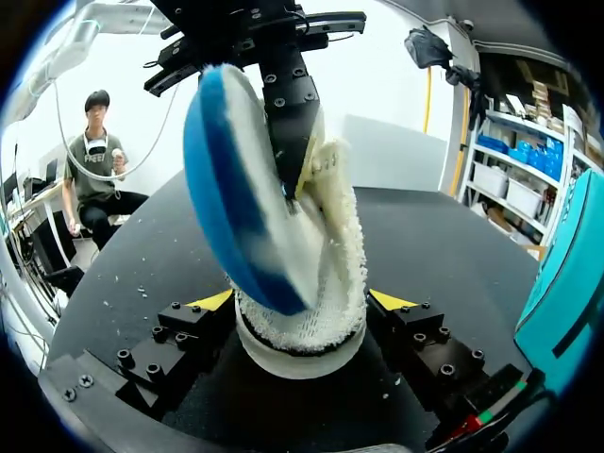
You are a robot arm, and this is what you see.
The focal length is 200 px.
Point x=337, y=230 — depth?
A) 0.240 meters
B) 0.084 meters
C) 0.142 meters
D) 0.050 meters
B)
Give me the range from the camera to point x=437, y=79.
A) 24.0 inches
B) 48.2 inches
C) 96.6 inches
B)
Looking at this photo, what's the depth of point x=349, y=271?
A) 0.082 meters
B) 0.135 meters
A)
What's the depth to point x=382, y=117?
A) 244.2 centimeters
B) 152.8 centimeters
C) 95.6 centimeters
B)
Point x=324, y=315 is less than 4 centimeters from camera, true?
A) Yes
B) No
B)
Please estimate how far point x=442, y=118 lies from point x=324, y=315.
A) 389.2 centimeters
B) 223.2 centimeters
B)
